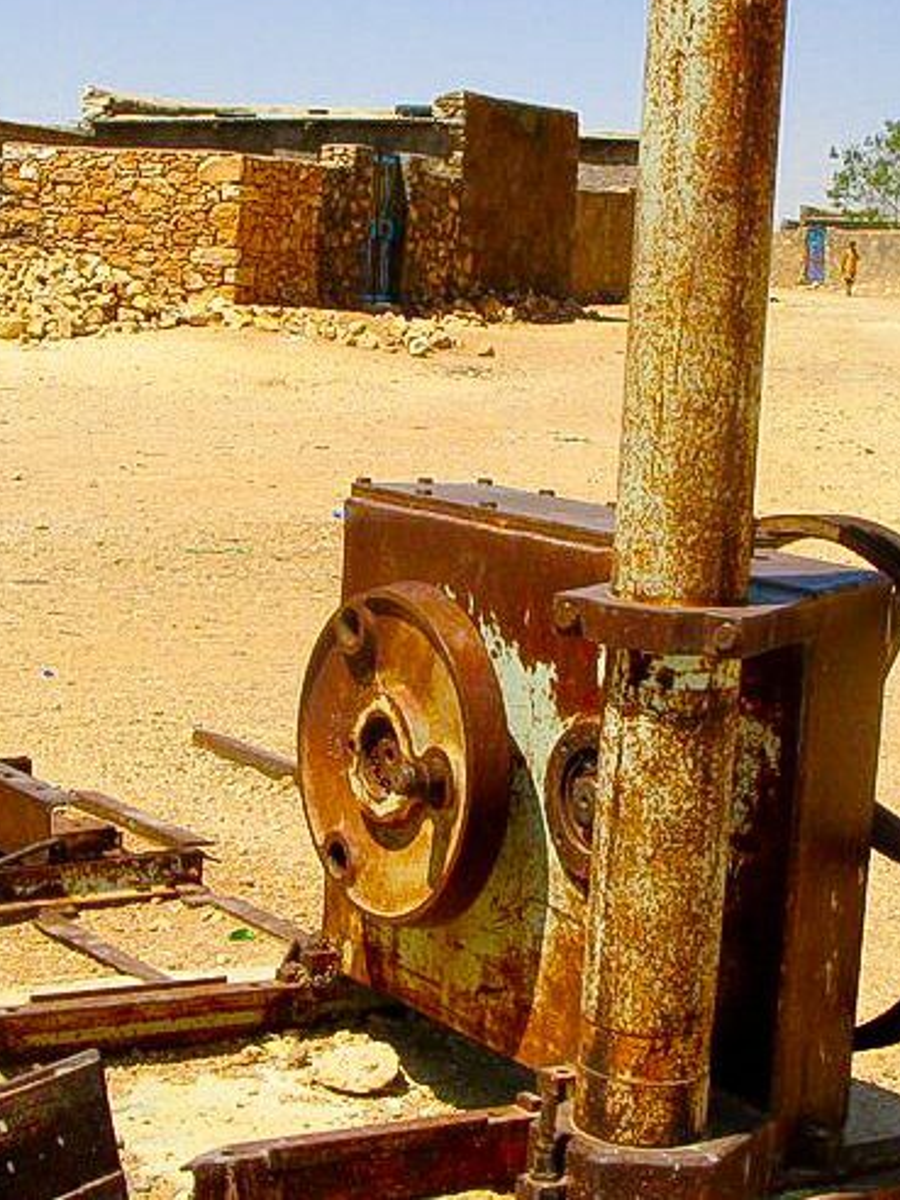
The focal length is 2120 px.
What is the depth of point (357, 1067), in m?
3.93
